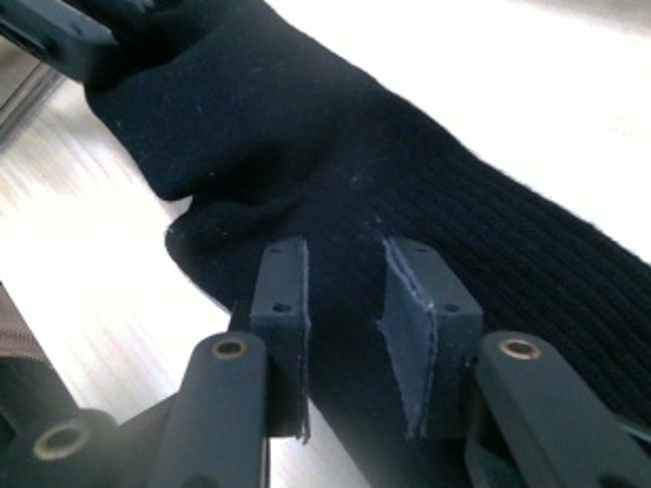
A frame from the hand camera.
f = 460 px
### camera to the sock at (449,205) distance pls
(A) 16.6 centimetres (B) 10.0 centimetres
(B)

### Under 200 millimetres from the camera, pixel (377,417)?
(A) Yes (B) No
(A)

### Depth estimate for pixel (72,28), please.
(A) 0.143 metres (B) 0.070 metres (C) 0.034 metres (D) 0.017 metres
(A)

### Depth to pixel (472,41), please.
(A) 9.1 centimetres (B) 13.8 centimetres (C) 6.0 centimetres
(B)

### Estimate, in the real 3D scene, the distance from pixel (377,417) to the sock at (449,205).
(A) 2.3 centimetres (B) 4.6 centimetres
(B)

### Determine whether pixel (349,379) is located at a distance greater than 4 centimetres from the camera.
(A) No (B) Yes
(B)

